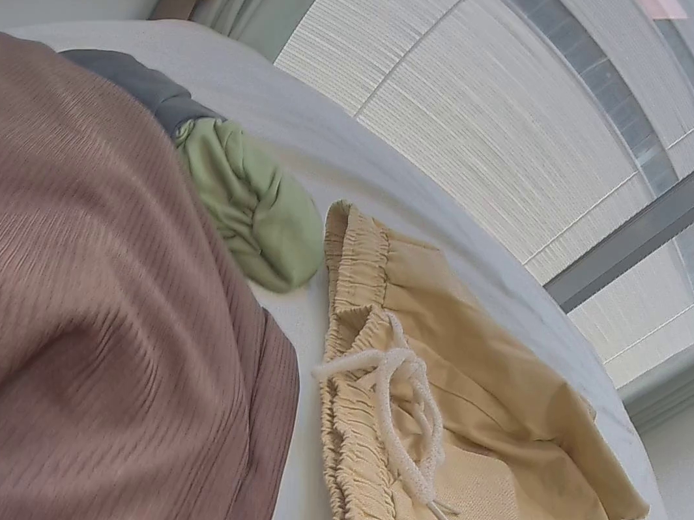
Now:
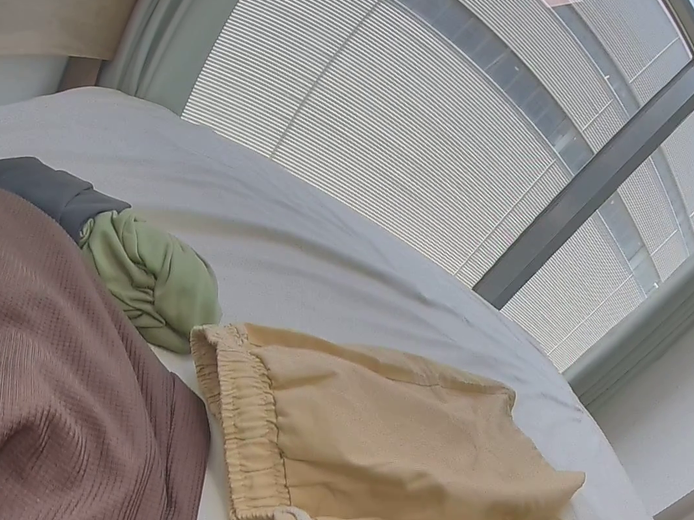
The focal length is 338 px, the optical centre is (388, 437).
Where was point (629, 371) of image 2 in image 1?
[680, 402]
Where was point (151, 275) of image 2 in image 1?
[254, 195]
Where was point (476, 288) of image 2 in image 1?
[546, 288]
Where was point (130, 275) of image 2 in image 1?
[230, 189]
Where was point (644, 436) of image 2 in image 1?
[685, 472]
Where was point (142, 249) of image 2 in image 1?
[247, 164]
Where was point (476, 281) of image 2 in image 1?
[545, 282]
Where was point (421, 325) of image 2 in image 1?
[502, 315]
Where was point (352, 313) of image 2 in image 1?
hidden
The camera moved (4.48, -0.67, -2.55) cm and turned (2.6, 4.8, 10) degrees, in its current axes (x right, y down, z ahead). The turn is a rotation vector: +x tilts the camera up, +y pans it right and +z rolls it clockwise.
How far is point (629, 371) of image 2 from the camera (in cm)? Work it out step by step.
Same point in image 1: (680, 402)
Lens distortion: too large to triangulate
Depth ≈ 170.4 cm
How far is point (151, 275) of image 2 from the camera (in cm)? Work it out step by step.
Same point in image 1: (254, 195)
Lens distortion: too large to triangulate
Depth ≈ 18.4 cm
